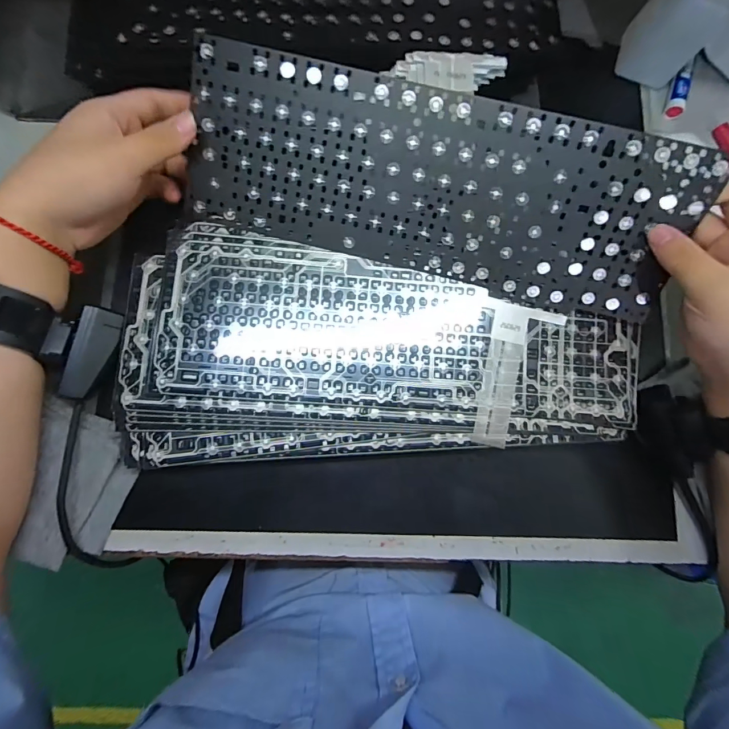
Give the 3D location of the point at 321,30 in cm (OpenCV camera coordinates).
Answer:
(-3.6, -28.1, 31.6)

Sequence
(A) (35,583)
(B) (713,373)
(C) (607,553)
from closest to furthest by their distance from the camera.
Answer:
(B) (713,373) < (C) (607,553) < (A) (35,583)

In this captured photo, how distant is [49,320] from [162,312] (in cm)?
6.9

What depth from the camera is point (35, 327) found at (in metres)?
0.25

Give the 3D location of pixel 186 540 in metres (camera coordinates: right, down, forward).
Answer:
(-0.136, 0.134, 0.297)

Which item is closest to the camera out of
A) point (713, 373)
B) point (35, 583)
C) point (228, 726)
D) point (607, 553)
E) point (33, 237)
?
point (228, 726)

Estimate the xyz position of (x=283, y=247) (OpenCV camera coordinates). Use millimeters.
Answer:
(-63, -92, 298)

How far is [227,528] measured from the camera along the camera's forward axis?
0.30m

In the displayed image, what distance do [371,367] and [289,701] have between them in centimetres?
21.0

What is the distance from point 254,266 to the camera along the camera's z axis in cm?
29.5

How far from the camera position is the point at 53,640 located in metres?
0.83

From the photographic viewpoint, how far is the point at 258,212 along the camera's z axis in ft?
0.96

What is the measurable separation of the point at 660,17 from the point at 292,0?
0.33 m

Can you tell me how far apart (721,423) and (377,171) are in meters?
0.31

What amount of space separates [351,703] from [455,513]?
140 millimetres

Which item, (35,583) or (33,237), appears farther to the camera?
(35,583)

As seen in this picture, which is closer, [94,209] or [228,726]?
[228,726]

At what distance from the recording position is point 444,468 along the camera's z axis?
317mm

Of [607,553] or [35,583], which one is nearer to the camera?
[607,553]

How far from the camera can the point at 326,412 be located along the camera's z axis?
290mm

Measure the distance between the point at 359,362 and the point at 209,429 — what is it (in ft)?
0.40

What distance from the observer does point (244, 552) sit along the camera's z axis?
0.30 m

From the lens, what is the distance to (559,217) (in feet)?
0.89
